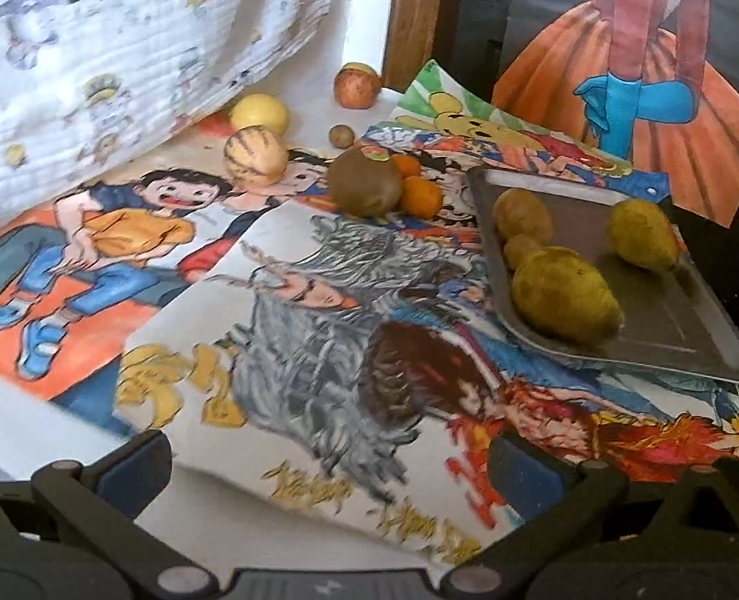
Query: The spot at pixel [539, 483]: less than 20 centimeters from camera? Yes or no?
Result: yes
Query: The spot at pixel [157, 468]: less than 17 centimeters from camera? Yes or no?
Result: yes
Query: The spot at pixel [55, 29]: less than 40 centimeters from camera? Yes or no?
Result: yes
Query: The spot at pixel [558, 395]: less than 50 centimeters from camera? Yes or no?
Result: yes
Query: The spot at pixel [652, 214]: less than 50 centimeters from camera? Yes or no?
Result: yes
Query: The spot at pixel [387, 497]: less than 34 centimeters from camera? Yes or no?
Result: yes
Query: What's the depth of the spot at pixel [267, 524] in this frame in centimeters? Leave out the unit.
Result: 15.6
